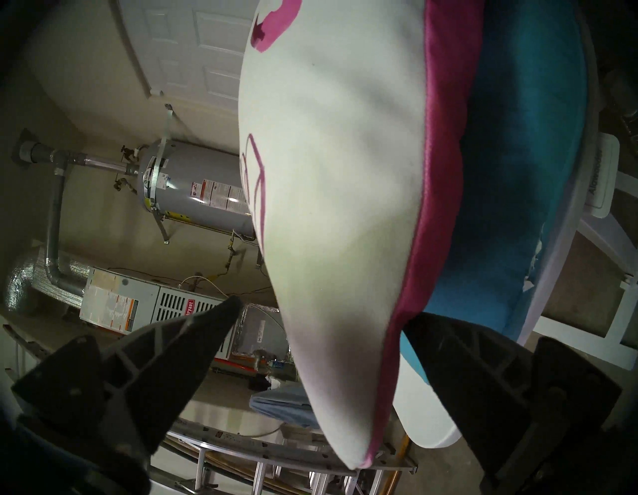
point (176, 117) depth value - 164.7 cm
point (537, 152) depth - 11.9 cm
distance camera to point (374, 145) - 8.0 cm
farther one between point (110, 176) and point (527, 119) - Point (110, 176)
further back: point (152, 224) or point (448, 231) - Point (152, 224)
point (176, 117) to point (110, 176) straight line - 107.5 cm
